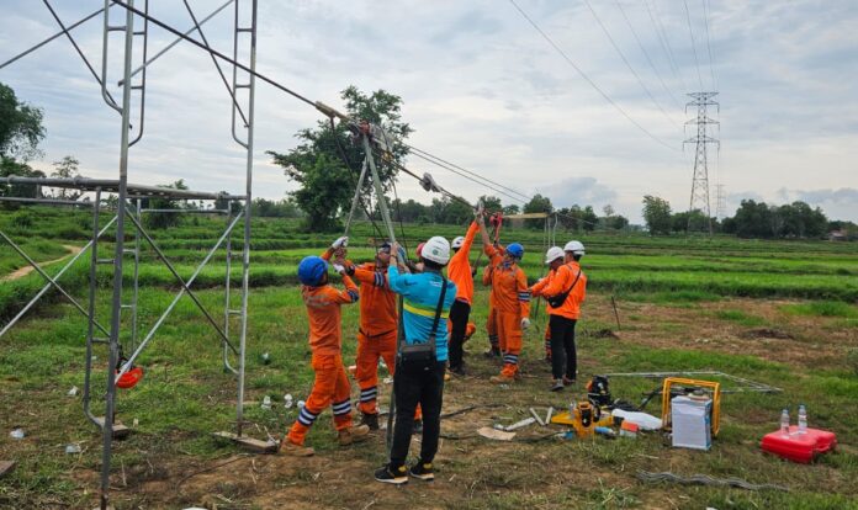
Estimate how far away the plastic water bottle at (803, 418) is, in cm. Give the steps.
Opposite edges: (801, 404), (803, 433)
Physical size: about 31.0 cm
Size in pixels = sqrt((803 - 801)^2 + (433 - 404)^2) = 29 px
Focal length: about 610 px
Distance from the camera = focal length * physical size / size in pixels = 610 * 31.0 / 29 = 652.1 cm
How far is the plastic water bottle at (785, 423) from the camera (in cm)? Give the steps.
Opposite edges: (785, 408), (784, 434)
Physical size: about 28.8 cm
Size in pixels = sqrt((785 - 784)^2 + (434 - 408)^2) = 26 px
Distance from the camera = focal length * physical size / size in pixels = 610 * 28.8 / 26 = 675.7 cm
